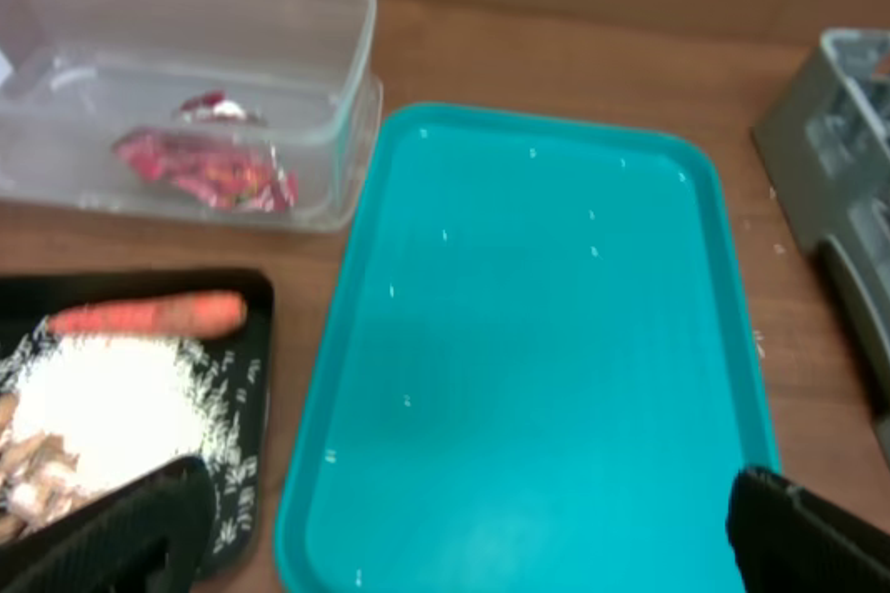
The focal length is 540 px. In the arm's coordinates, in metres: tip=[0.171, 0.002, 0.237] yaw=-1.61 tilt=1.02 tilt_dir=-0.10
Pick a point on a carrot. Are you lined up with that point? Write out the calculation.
Carrot: pixel (202, 315)
Going straight down, the gripper lands at: (423, 586)
Offset right in the image ≈ -0.152 m
Offset up in the image ≈ 0.149 m
Image right, in the arm's axes = (cos(yaw), sin(yaw)) = (cos(-1.61), sin(-1.61)) = (-0.039, -0.999)
Image up, in the arm's axes = (-sin(yaw), cos(yaw)) = (0.999, -0.039)
Move = offset right · image right + offset up · image up = -0.152 · (-0.039, -0.999) + 0.149 · (0.999, -0.039) = (0.155, 0.146) m
Target = tip + move = (0.171, 0.002) + (0.155, 0.146) = (0.326, 0.148) m
Length of the move = √(0.155² + 0.146²) = 0.213 m
Lined up (within 0.02 m)? 0.213 ≥ 0.02, so no
